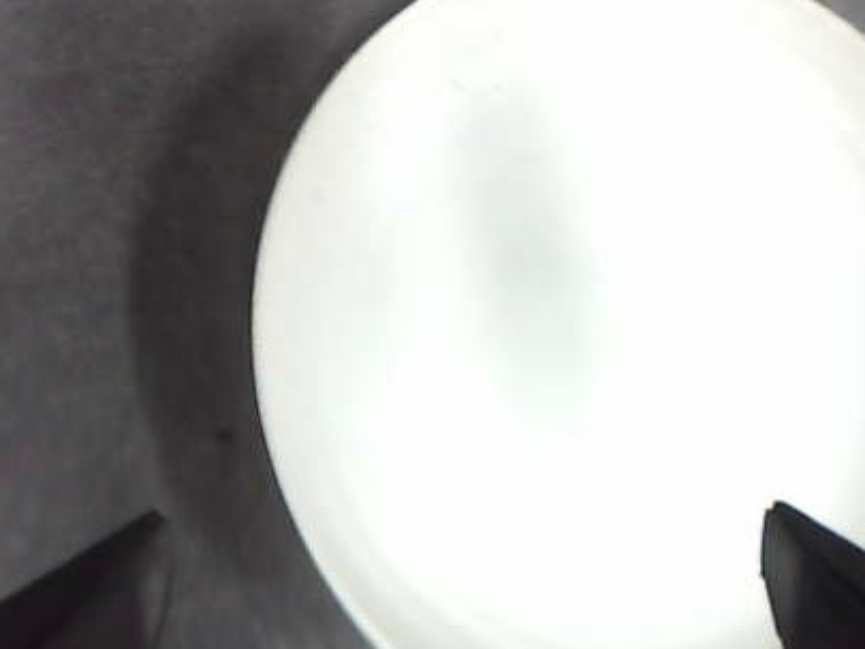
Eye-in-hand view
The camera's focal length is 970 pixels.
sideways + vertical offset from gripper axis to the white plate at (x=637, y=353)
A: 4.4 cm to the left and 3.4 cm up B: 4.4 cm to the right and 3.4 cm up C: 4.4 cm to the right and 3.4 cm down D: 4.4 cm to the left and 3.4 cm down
C
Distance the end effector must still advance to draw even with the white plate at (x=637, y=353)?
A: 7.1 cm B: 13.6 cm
B
